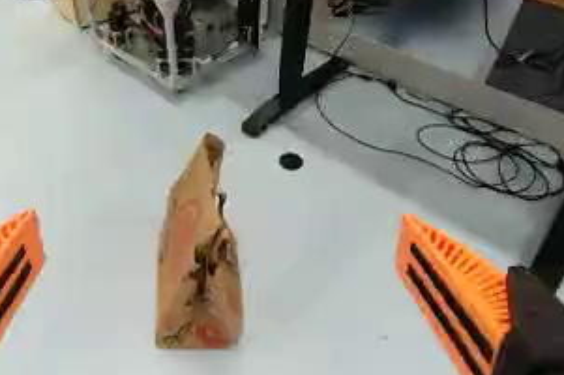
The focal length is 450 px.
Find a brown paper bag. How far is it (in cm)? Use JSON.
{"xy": [197, 250], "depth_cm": 81.0}
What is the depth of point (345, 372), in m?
0.924
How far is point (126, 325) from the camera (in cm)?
99.9
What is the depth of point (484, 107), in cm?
151.3
